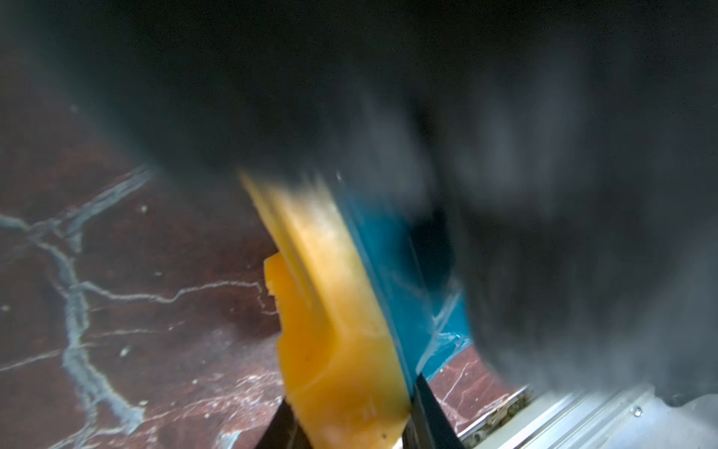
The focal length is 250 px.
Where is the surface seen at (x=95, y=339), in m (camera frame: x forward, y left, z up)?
(0.093, 0.098, -0.040)

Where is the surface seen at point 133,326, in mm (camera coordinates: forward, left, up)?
(96, 86, -37)

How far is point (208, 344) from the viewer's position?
107mm

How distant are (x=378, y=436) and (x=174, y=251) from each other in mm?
91

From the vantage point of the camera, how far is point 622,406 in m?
0.24

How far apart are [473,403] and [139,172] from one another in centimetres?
22.3

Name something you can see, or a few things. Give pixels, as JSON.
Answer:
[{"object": "sole", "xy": [330, 311]}]

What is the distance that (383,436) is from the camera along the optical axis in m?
0.06

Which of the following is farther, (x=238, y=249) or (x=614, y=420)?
(x=614, y=420)

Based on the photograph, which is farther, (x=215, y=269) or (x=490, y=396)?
(x=490, y=396)

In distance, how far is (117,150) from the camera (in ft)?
0.28

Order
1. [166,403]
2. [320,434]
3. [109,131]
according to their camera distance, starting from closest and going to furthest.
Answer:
[320,434] < [109,131] < [166,403]

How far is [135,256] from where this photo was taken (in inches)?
3.62

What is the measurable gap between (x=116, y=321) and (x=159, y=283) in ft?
0.06

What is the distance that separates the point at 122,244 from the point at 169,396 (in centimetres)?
6.4

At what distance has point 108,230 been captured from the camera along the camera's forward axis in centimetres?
8.8

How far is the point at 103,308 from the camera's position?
0.09 metres

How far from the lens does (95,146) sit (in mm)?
82
